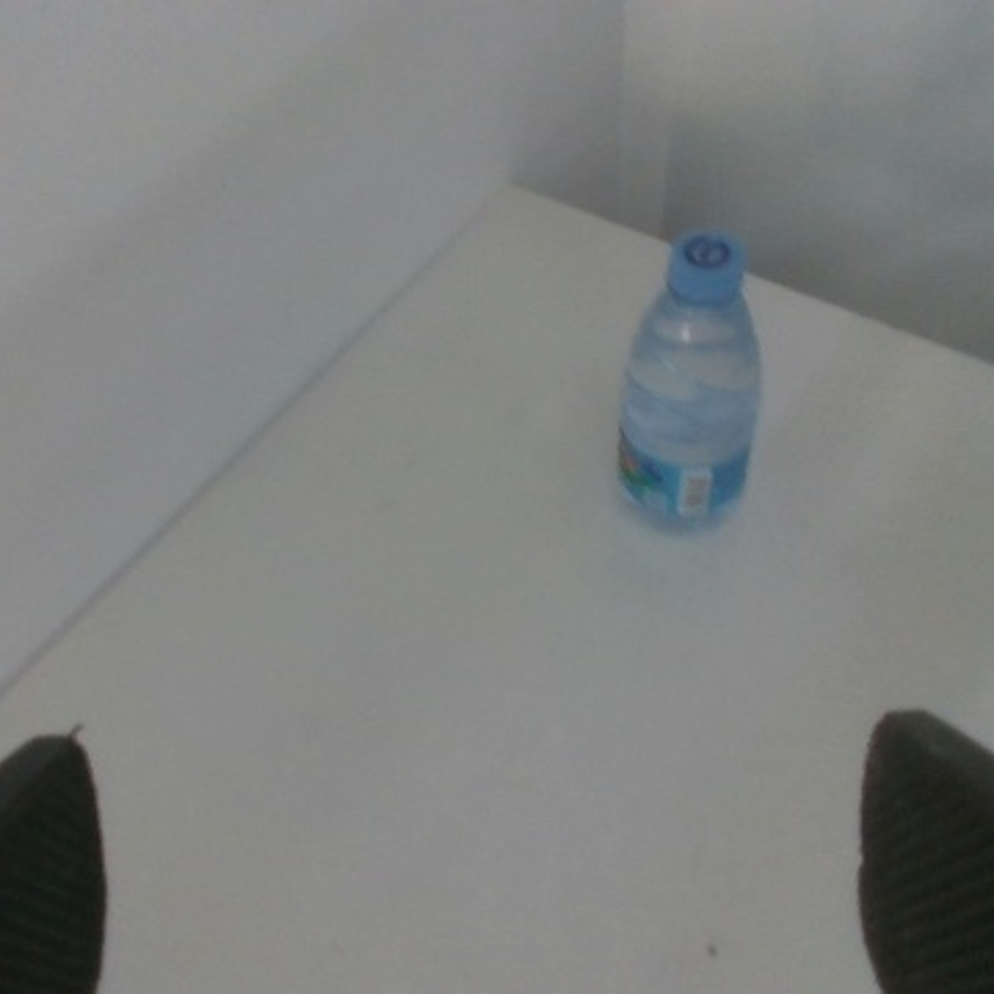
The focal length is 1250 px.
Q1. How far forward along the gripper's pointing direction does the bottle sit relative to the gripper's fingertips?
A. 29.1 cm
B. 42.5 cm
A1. B

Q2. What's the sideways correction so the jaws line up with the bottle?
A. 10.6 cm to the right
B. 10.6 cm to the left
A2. A

